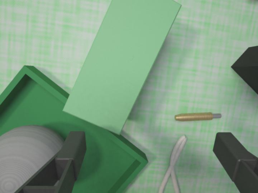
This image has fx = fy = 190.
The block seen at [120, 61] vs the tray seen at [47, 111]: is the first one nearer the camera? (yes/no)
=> Yes
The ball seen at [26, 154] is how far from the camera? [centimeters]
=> Approximately 13.9 cm
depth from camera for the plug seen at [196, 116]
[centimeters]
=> Approximately 20.3 cm
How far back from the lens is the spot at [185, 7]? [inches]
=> Approximately 7.7 in
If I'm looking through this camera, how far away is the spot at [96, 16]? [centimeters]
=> Approximately 18.9 cm
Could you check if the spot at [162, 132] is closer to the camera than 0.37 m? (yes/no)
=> Yes
